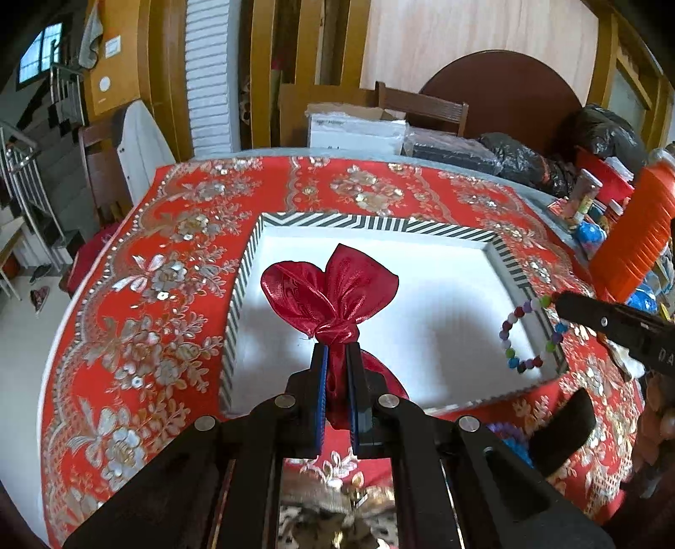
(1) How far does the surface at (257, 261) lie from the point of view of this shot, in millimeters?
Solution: Somewhere near 271 mm.
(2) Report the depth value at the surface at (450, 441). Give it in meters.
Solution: It's about 0.063 m away.
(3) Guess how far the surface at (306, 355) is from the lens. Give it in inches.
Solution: Looks like 8.6 in.
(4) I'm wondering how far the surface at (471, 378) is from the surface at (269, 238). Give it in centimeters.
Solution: approx 27.3 cm
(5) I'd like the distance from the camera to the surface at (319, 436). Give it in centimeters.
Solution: Looks like 7.0 cm.
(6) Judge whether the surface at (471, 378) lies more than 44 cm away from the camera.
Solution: No
